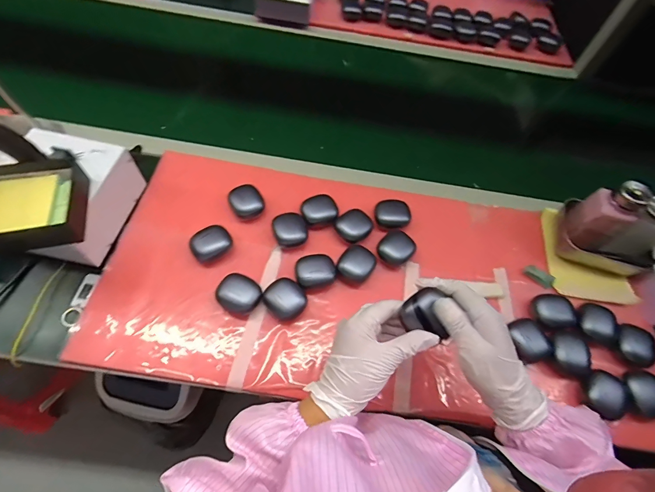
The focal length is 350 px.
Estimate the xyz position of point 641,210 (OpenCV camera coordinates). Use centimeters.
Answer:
(42.0, -4.8, 46.2)

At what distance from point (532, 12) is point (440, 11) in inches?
9.68

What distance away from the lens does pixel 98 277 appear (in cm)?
47.6

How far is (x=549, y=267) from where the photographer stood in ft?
1.804

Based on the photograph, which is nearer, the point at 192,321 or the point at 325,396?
the point at 325,396

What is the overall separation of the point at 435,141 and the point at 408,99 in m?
0.140

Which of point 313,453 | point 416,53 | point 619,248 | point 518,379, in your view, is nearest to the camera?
point 313,453

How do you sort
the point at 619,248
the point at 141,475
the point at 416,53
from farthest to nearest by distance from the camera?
the point at 141,475
the point at 416,53
the point at 619,248

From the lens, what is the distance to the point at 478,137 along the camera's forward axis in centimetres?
95.7

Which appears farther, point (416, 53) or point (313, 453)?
point (416, 53)

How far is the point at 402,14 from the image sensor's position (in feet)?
2.754

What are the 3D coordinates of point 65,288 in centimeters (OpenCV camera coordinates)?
(-38.4, 6.3, 50.6)

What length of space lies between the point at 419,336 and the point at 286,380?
0.189 meters

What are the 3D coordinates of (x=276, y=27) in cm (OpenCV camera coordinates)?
(-12.4, -53.1, 84.0)

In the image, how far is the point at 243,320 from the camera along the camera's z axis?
0.462 metres

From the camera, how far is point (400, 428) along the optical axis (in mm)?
312

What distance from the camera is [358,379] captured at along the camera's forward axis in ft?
1.058

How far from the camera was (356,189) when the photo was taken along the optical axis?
1.894ft

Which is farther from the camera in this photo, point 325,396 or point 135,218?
point 135,218

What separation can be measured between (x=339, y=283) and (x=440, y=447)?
0.251 meters

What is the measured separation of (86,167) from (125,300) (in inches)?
7.26

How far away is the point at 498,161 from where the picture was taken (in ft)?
3.364

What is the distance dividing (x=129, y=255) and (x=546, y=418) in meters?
0.543
